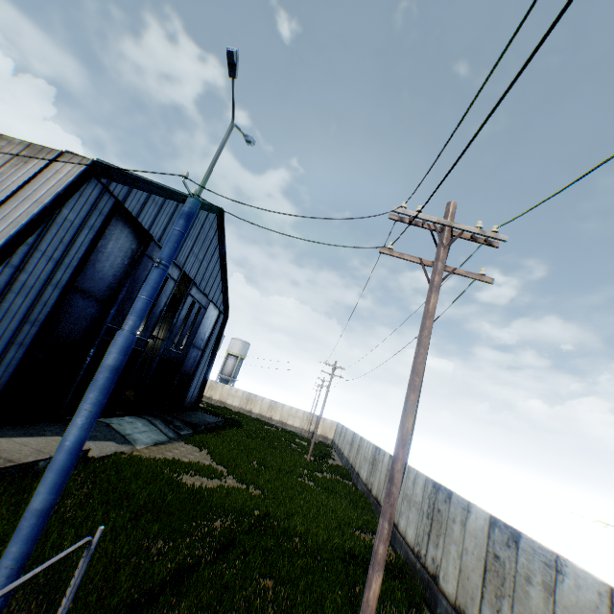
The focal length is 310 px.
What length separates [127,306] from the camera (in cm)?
1750

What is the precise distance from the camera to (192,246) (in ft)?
75.2

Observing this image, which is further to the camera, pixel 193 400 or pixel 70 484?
pixel 193 400

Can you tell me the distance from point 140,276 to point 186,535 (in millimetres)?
13473

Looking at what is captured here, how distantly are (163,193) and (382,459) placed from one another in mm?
21761

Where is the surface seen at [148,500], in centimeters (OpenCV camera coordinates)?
(-567, 691, 1097)

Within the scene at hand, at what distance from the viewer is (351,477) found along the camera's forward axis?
92.1 ft

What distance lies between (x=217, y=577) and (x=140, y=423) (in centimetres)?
1467

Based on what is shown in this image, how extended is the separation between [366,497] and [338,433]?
25763 millimetres

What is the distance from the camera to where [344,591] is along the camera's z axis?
935 centimetres

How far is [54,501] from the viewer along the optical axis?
4258mm

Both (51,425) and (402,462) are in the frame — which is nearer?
(402,462)

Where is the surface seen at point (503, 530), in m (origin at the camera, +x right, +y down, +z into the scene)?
(5.26, 5.98, 8.23)

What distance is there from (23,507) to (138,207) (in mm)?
13391

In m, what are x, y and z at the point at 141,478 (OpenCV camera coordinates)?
(-6.71, 6.94, 12.45)

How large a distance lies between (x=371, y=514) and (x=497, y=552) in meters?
10.6

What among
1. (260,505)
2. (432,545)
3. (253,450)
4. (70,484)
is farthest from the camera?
(253,450)

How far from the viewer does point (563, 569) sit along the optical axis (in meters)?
6.30

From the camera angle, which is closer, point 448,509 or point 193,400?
point 448,509

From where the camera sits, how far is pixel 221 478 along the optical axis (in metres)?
16.1

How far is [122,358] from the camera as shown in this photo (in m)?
4.81

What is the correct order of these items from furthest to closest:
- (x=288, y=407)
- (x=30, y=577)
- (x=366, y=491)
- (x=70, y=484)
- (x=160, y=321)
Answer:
(x=288, y=407), (x=160, y=321), (x=366, y=491), (x=70, y=484), (x=30, y=577)

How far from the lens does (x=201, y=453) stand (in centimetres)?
2036
